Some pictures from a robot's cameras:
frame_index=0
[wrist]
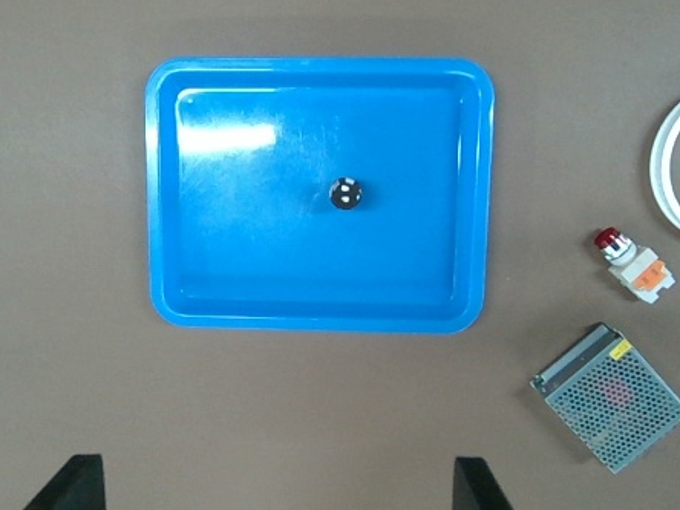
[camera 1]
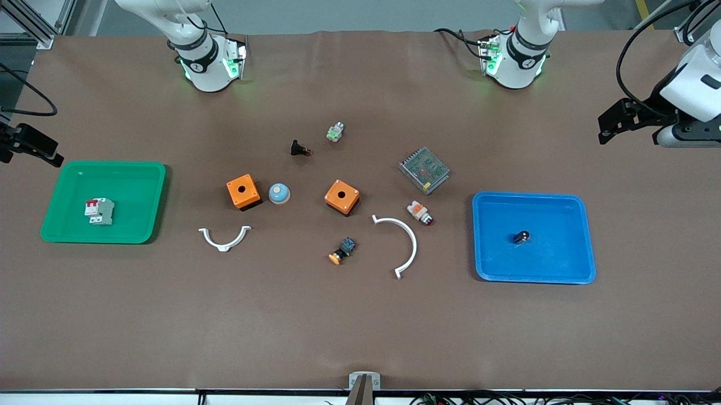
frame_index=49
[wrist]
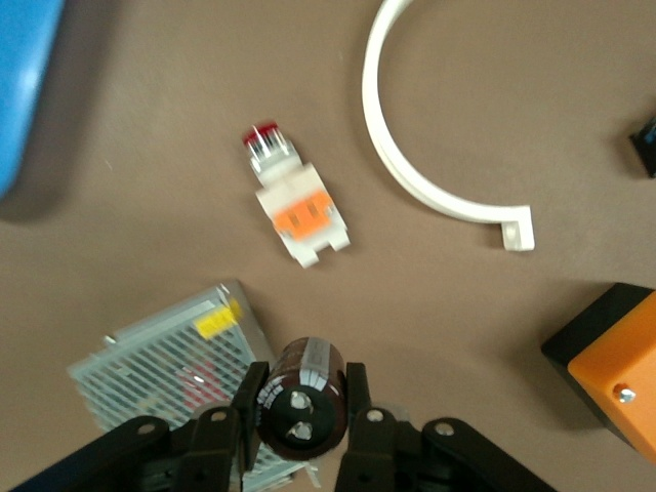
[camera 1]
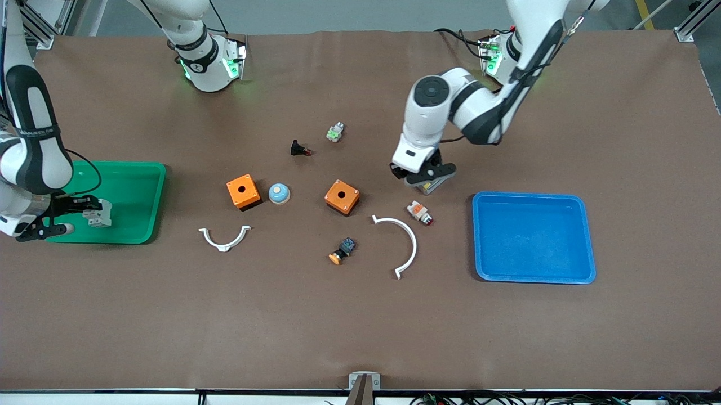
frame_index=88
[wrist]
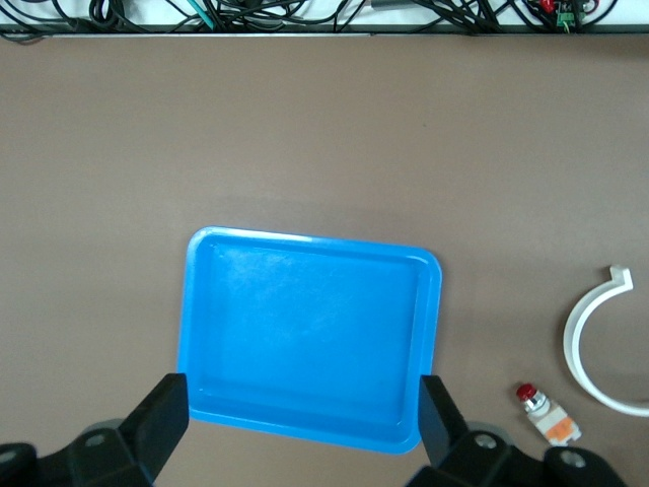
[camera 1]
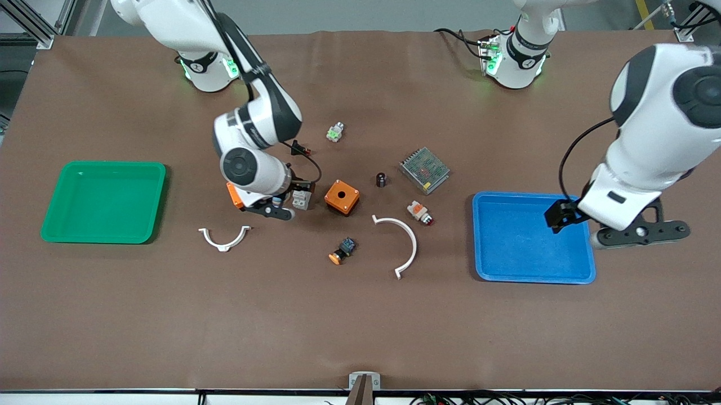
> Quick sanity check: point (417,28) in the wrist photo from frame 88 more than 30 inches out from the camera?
no
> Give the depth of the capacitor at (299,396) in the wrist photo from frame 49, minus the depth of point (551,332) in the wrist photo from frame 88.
-14.8 inches
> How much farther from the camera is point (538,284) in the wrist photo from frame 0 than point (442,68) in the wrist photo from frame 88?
4.3 inches
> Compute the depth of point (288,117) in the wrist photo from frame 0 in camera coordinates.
23.5 inches
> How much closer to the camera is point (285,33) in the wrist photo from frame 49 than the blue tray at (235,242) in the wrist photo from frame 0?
14.7 inches
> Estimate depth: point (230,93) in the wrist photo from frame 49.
9.6 inches
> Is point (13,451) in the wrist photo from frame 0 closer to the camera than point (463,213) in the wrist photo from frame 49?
no
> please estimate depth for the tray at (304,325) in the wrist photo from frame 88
21.2 inches
